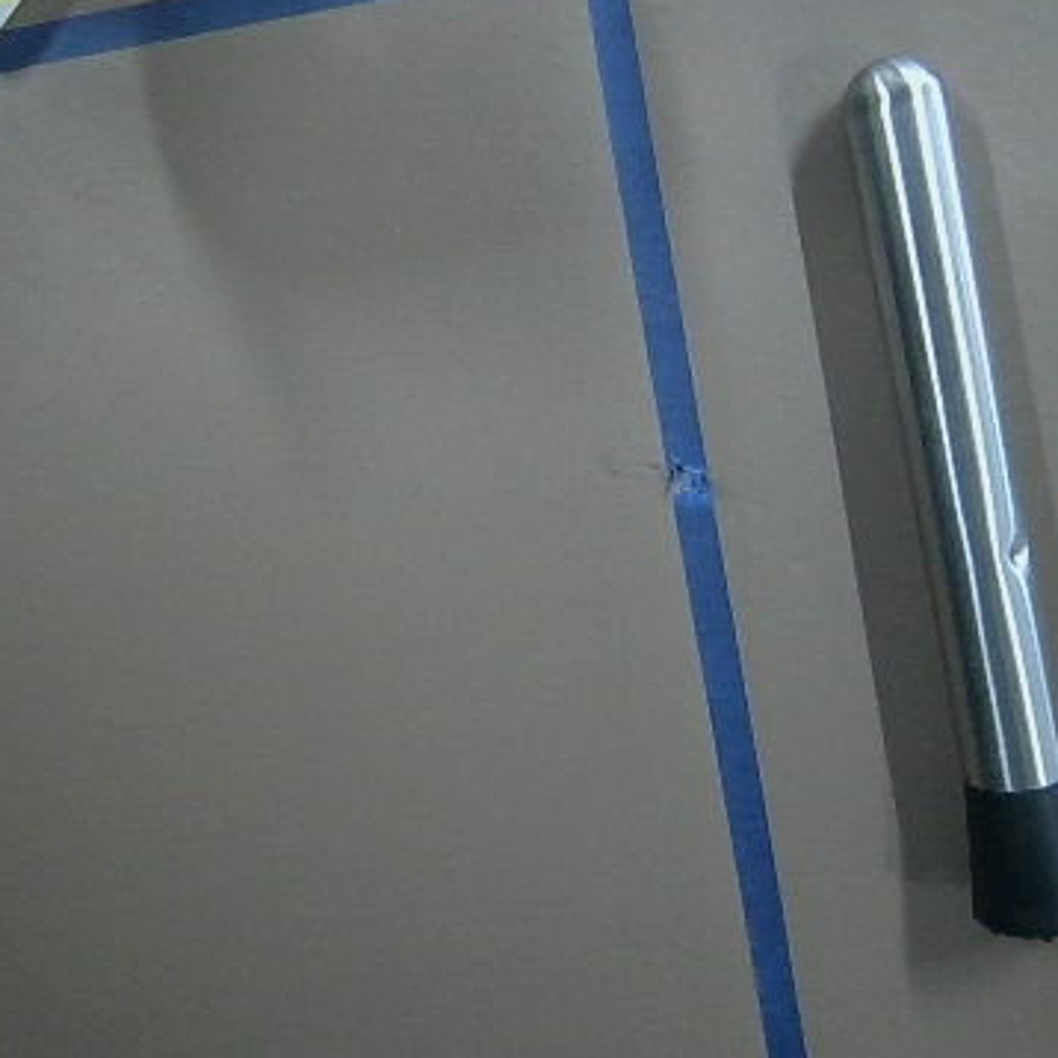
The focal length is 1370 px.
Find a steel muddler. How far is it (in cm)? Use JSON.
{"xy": [970, 486], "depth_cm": 31.9}
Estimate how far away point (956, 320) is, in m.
0.32
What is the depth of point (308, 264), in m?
0.34
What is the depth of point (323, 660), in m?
0.34
